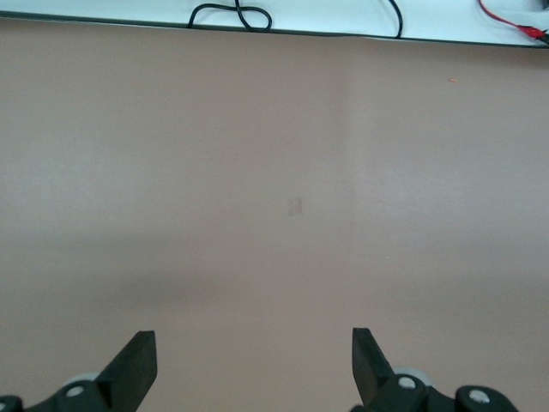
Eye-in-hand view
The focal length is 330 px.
The depth of the spot at (463, 69) is 55 cm.
A string stretched from the spot at (463, 69) to the spot at (252, 85) would measure 35 cm.
In this image, the depth of the spot at (160, 163) is roughly 53 cm.
The z-distance from the camera to the spot at (252, 85) is 53 cm.
The 3D distance between the spot at (160, 163) and the spot at (152, 51) comes to 18 cm.
The 3D distance between the spot at (262, 106) and the spot at (93, 48) comes to 28 cm.
